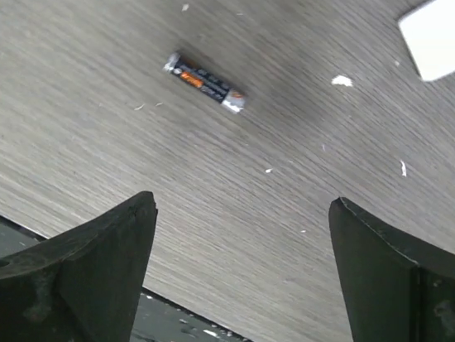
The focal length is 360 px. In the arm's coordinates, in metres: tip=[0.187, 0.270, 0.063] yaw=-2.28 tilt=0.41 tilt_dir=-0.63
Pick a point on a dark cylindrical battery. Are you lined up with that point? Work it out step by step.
Dark cylindrical battery: at (181, 67)
Where the gripper would land: (246, 146)
Offset right in the picture ≈ -0.030 m
Offset up in the picture ≈ 0.044 m
Picture right, in the arm's axes = (cos(yaw), sin(yaw)) = (cos(-2.28), sin(-2.28)) = (-0.651, -0.759)
Picture up, in the arm's axes = (-sin(yaw), cos(yaw)) = (0.759, -0.651)
Move = offset right × picture right + offset up × picture up = -0.030 × (-0.651, -0.759) + 0.044 × (0.759, -0.651) = (0.053, -0.006) m
Goal = tip + move = (0.187, 0.270) + (0.053, -0.006) = (0.240, 0.264) m
Distance to move = √(0.053² + (-0.006)²) = 0.053 m
Lined up (within 0.02 m)? 0.053 ≥ 0.02, so no
